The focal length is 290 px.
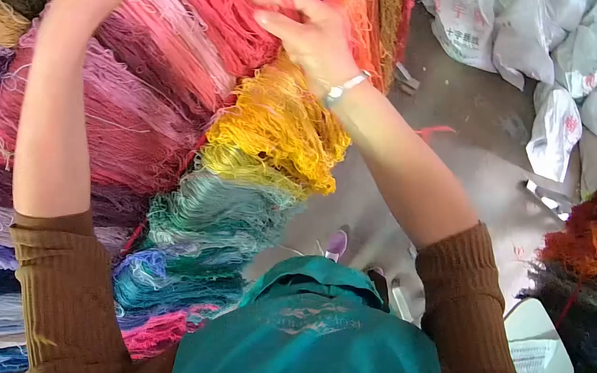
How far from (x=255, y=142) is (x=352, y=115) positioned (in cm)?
19.5

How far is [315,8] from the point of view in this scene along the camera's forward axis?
0.24 metres

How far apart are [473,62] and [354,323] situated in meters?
1.47

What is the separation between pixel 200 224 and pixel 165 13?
12.80 inches

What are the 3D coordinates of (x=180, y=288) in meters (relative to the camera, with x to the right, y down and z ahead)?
(-0.236, 0.217, 0.531)

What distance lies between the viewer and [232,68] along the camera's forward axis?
401mm

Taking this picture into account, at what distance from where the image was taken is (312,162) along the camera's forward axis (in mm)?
586

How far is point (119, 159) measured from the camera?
13.21 inches

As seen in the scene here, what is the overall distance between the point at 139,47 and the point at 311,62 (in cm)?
20.2

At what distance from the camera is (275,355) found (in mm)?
210

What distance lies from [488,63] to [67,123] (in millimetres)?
1617

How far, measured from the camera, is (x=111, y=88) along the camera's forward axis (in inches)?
10.76

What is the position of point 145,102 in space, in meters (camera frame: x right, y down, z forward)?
(-0.209, -0.114, 0.341)

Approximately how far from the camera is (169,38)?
0.29 meters

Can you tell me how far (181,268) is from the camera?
0.49m

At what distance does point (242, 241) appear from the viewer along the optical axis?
2.025ft

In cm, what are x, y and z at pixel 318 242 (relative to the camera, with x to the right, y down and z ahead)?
(10.1, 27.3, 137.2)
